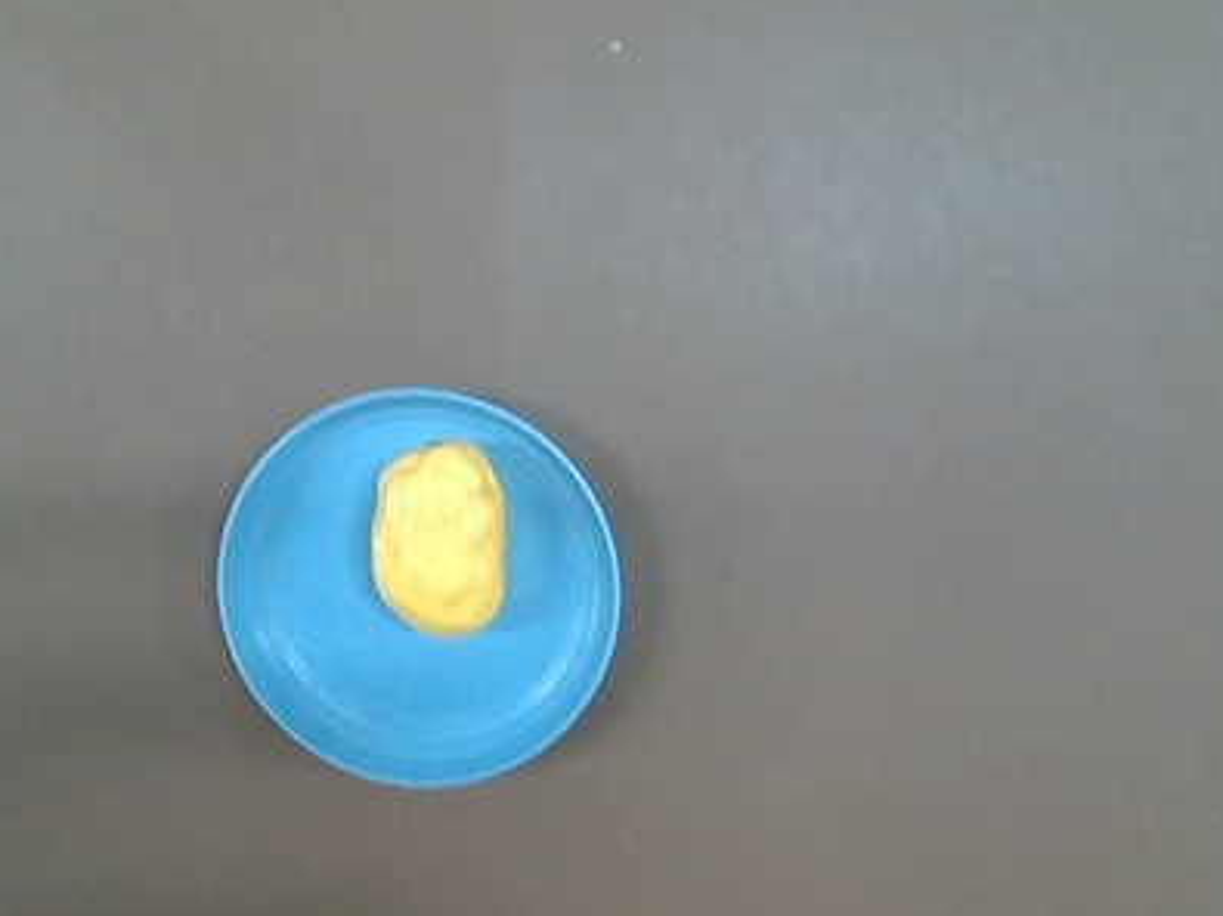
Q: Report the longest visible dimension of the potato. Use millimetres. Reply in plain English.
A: It's about 89 mm long.
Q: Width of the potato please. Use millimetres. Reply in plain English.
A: 61 mm wide.
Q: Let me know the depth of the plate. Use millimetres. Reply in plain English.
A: Around 598 mm.
